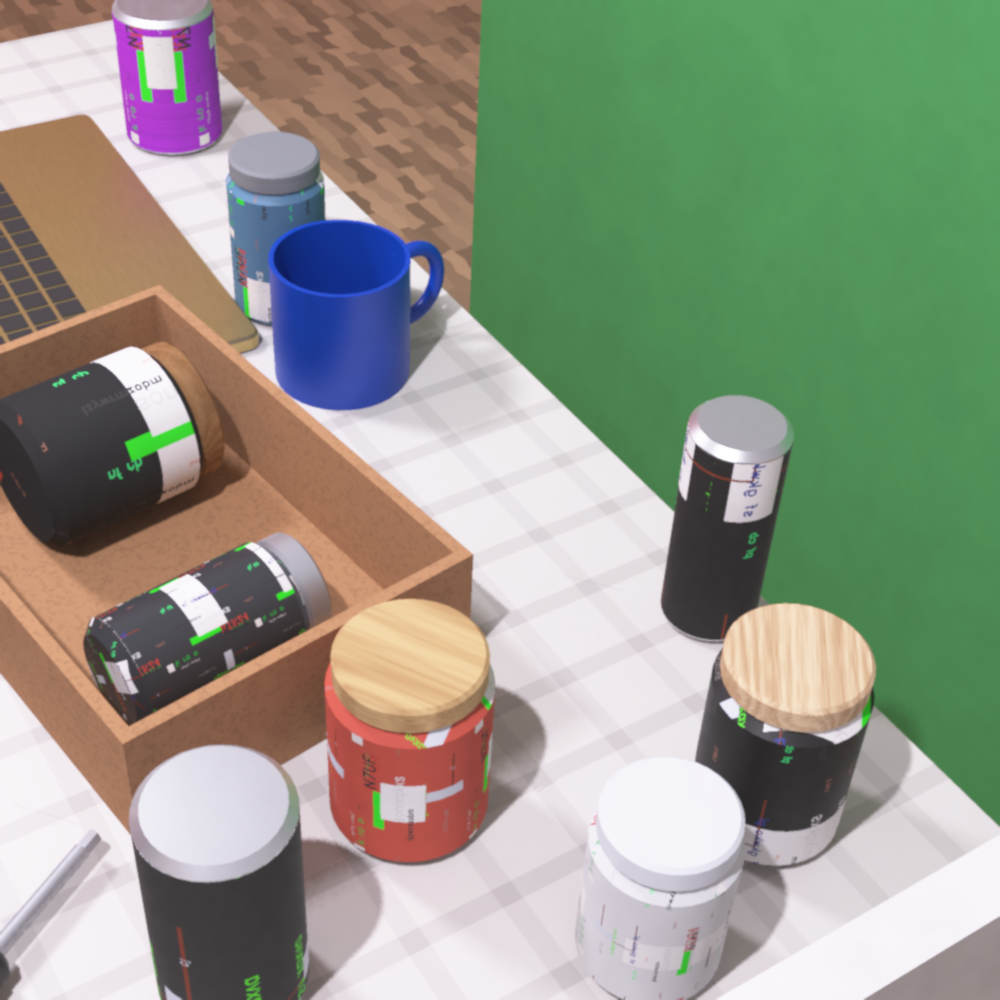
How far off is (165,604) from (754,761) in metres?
0.293

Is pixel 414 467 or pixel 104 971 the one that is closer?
pixel 104 971

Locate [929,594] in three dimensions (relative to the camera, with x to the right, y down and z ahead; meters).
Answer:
(0.356, 0.078, 1.328)

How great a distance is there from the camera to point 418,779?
708mm

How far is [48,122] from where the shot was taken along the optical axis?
4.075 feet

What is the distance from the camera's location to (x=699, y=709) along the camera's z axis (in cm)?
83.4

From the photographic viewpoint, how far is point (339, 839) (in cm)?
76.2

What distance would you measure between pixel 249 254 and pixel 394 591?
1.120 feet

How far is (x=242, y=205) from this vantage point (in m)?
1.012

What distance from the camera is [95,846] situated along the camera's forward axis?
2.421 feet

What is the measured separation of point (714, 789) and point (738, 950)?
10.3 centimetres

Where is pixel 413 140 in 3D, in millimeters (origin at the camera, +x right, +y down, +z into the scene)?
(-149, -619, 2759)

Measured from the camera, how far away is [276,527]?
92.0 cm

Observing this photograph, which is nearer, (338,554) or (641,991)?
(641,991)

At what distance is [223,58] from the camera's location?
2.957 m

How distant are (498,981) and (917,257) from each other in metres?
0.713

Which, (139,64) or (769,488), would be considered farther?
(139,64)

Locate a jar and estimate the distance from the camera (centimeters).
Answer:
[204, 624], 78.2 centimeters
